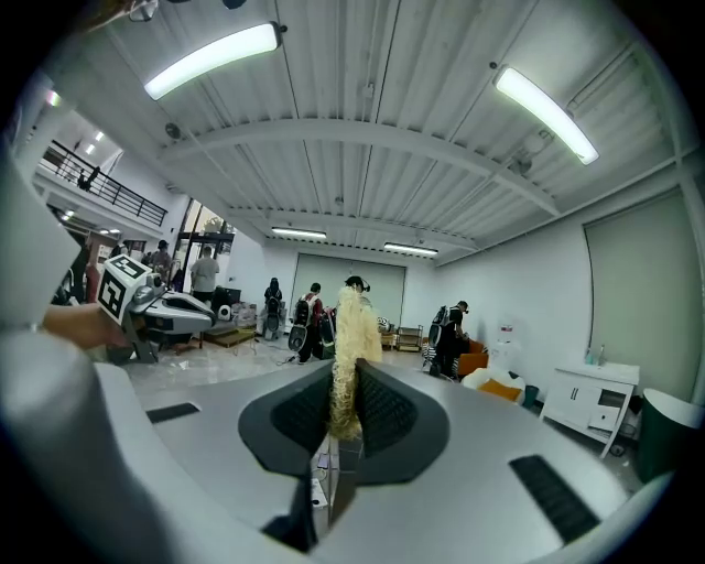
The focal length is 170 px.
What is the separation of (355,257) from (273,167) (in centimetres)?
346.4

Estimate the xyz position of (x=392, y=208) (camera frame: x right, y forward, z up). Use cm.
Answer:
(67.7, 269.7, 120.9)

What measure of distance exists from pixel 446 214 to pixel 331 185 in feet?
6.49

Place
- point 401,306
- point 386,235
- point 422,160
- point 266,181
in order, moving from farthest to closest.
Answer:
point 401,306
point 386,235
point 266,181
point 422,160

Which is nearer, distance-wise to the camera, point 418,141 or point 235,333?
point 418,141

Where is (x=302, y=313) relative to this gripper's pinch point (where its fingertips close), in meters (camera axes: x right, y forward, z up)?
(-0.962, 2.937, -0.605)

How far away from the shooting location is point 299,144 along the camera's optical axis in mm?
1543

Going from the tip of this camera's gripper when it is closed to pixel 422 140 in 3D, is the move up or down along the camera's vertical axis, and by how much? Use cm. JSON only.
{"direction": "up", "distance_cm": 134.5}

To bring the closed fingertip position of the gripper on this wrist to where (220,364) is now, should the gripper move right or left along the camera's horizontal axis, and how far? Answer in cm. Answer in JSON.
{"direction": "left", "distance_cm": 209.5}

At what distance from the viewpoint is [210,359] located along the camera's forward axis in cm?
206.0

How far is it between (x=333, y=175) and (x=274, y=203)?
4.896 ft

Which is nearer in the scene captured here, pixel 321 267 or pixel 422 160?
pixel 422 160

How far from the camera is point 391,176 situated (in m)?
1.93

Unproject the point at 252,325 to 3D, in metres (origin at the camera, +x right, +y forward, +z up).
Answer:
(-2.851, 4.202, -1.326)

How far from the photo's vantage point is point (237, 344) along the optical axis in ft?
9.95

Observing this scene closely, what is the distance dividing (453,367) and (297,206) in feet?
14.41

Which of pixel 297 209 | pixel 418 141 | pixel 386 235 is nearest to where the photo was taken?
pixel 418 141

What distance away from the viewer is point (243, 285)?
4639 mm

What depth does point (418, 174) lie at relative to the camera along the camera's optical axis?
5.905 feet

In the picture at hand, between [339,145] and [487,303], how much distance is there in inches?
148.27

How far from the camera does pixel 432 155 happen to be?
127.0 cm

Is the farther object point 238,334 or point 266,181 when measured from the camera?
point 238,334

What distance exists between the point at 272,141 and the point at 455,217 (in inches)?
117.76

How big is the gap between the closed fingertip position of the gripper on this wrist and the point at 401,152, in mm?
2077

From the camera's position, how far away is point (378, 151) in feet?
5.12

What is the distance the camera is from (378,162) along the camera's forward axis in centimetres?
172.2

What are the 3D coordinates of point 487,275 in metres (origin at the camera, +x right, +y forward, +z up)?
(2.848, 2.972, 0.061)
